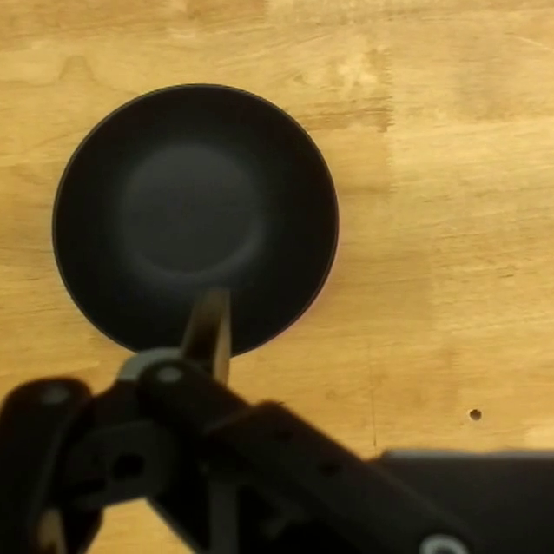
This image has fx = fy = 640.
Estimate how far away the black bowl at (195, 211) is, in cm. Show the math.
Real size ≈ 18.8 cm
Edge pixels: (52, 215), (338, 222)
Size in the image = sqrt((338 - 52)^2 + (222 - 215)^2) = 286 px
Depth = focal length * real size / size in the image = 640 * 18.8 / 286 = 42.1 cm
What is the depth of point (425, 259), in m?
0.471
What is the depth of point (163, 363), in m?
0.116
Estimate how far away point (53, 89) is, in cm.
44.5
